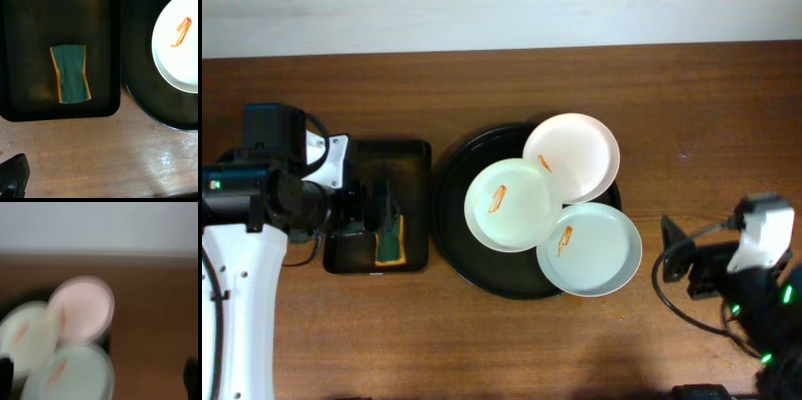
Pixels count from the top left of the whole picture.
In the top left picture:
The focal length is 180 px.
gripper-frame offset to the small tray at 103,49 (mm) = left 24, then up 12, then forward 253
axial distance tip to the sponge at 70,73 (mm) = 201
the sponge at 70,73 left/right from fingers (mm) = left 74
